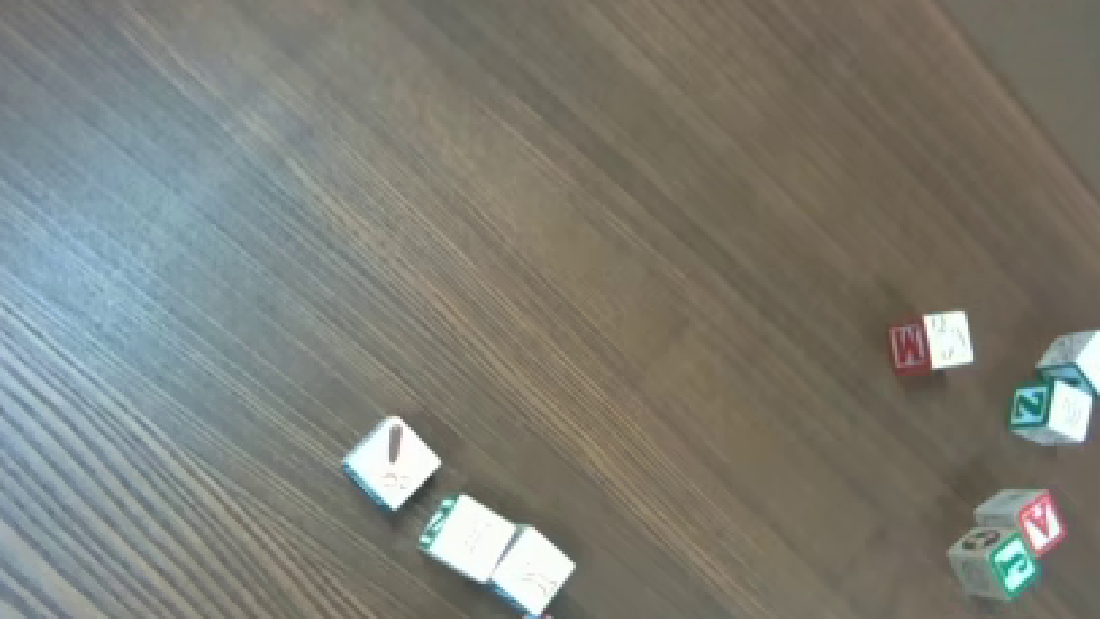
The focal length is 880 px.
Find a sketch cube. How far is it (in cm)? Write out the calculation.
Pixel: (993, 560)
Edge pixels: (966, 590), (1019, 537)
Span in pixels = √((1019 − 966)² + (590 − 537)²) = 75 px
Physical span ≈ 4.3 cm
Depth = focal length × physical span / span in pixels = 880 × 4.3 / 75 = 50.5 cm
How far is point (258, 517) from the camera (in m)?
0.391
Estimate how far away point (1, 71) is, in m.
0.373
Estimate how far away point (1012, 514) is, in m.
0.498
